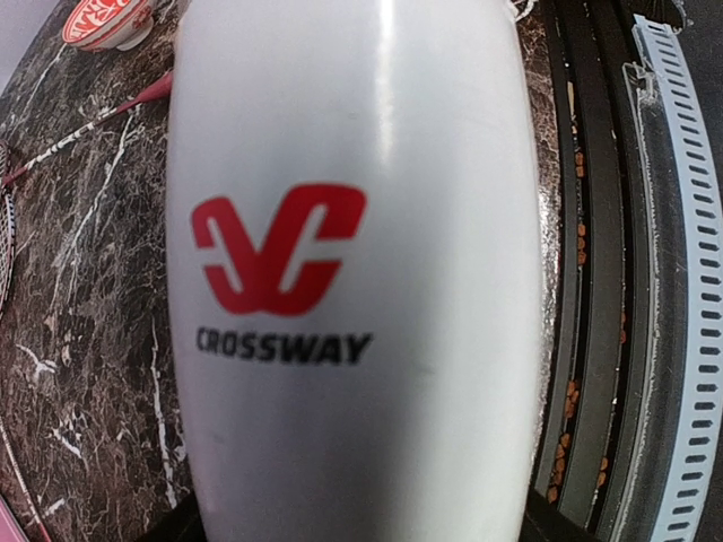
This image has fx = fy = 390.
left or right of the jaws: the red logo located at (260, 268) left
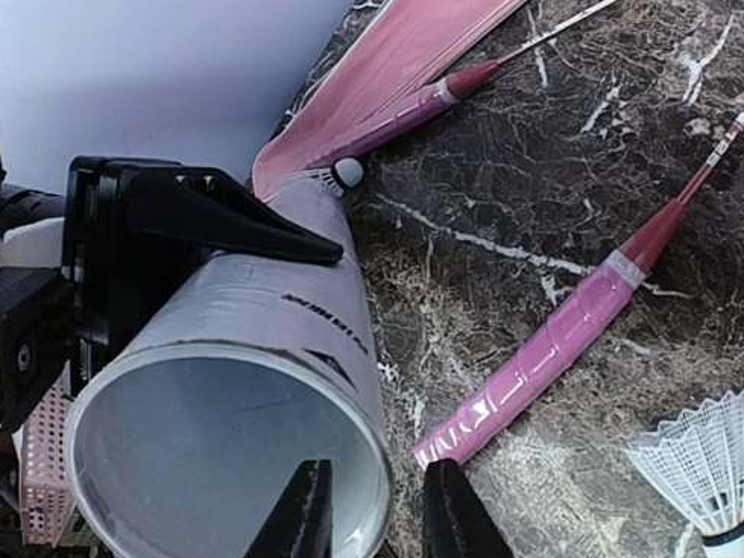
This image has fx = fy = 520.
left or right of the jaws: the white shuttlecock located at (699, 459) right
